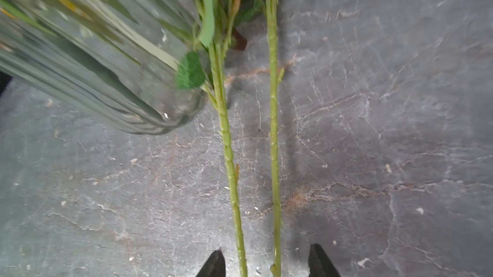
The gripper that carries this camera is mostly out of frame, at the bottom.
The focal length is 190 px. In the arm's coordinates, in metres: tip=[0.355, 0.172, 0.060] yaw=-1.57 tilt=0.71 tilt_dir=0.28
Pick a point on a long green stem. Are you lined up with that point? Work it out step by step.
Long green stem: pixel (215, 50)
Where the gripper would land if lowered straight down: (279, 245)
Gap right in the image ≈ -0.035 m
Gap up in the image ≈ 0.121 m
Image right, in the arm's axes = (cos(yaw), sin(yaw)) = (cos(-1.57), sin(-1.57)) = (0.001, -1.000)
Image up, in the arm's axes = (-sin(yaw), cos(yaw)) = (1.000, 0.001)
Move = gap right · image right + gap up · image up = -0.035 · (0.001, -1.000) + 0.121 · (1.000, 0.001) = (0.121, 0.035) m
New position = tip + move = (0.355, 0.172) + (0.121, 0.035) = (0.476, 0.207) m
Distance to move = √(0.121² + 0.035²) = 0.126 m
Lined up (within 0.02 m)? 0.126 ≥ 0.02, so no
